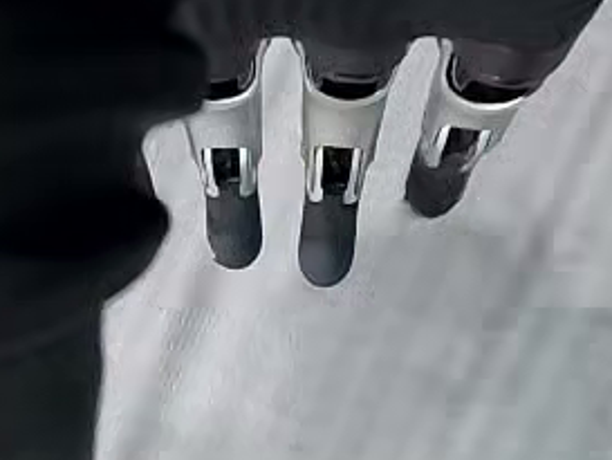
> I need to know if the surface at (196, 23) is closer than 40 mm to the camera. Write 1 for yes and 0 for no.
0
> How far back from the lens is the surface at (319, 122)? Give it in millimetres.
145 mm.
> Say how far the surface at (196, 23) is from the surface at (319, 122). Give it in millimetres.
79 mm.
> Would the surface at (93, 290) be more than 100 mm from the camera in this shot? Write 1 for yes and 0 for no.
0
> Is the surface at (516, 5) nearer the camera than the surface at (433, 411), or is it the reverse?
The surface at (516, 5).
